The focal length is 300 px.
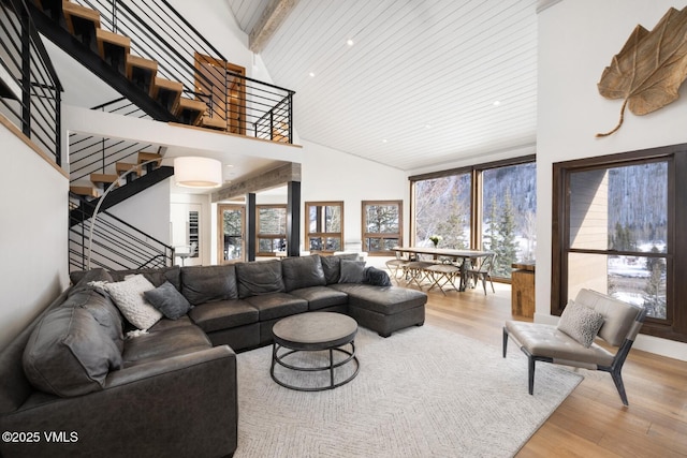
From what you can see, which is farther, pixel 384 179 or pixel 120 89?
pixel 384 179

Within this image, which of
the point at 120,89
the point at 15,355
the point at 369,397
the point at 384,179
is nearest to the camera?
the point at 15,355

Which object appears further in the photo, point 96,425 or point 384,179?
point 384,179

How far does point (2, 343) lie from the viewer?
153 cm

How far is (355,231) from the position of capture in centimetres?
826

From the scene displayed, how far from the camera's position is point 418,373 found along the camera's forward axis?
2.53 meters

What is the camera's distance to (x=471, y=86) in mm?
4527

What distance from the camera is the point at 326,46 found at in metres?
4.73

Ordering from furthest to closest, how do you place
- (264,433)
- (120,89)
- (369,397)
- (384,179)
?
1. (384,179)
2. (120,89)
3. (369,397)
4. (264,433)

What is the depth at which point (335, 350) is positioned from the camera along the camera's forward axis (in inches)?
117

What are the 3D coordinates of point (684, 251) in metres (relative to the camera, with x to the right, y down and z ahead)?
(3.16, 0.21, 2.74)

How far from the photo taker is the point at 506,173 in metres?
6.40

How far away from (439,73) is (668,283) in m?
3.69

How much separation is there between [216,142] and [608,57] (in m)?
4.64

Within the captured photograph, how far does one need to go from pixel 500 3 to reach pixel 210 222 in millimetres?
8138

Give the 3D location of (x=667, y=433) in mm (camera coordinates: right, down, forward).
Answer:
(1984, 1257, 1814)

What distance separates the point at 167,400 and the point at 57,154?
3.16 metres

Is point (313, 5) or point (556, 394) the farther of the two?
point (313, 5)

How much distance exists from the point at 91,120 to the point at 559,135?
17.6ft

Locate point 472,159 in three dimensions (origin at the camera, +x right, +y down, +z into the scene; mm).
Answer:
(2990, -1613, 6844)

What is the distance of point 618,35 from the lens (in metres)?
2.98

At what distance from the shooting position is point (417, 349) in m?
3.03

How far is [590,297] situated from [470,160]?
4939mm
